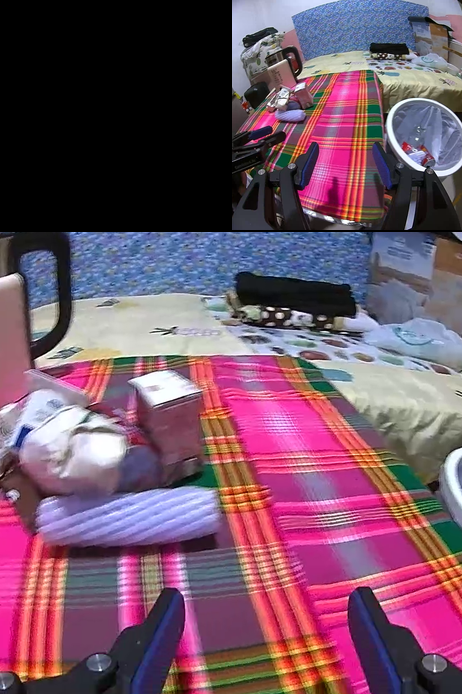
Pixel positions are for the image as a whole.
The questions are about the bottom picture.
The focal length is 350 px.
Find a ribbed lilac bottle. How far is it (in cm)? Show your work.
Position in the image: (129, 519)
Edge pixels: (127, 493), (132, 547)
Size in pixels = sqrt((132 - 127)^2 + (547 - 493)^2) = 54 px
Physical size: about 3.2 cm
Distance = focal length * physical size / size in pixels = 350 * 3.2 / 54 = 20.7 cm
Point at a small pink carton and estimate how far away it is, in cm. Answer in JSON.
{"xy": [169, 420], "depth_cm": 22.0}
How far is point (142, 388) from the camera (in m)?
0.221
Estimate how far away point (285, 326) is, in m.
1.033
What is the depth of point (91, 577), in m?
0.185
